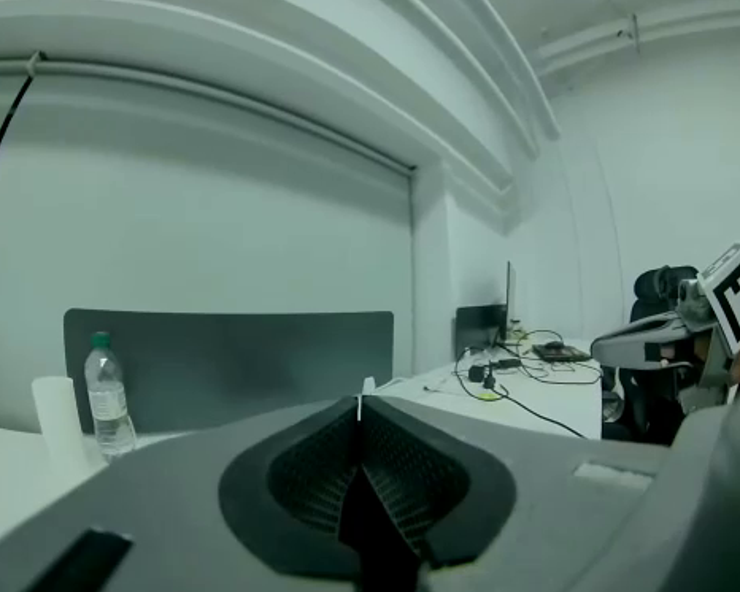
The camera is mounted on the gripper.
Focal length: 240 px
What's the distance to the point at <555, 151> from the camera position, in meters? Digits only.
1.448

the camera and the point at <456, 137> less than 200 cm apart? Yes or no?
Yes

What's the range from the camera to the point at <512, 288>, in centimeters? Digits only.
112.1

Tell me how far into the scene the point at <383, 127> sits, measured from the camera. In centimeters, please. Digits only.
90.4

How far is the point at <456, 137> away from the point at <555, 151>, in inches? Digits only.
40.7

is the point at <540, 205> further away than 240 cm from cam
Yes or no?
No

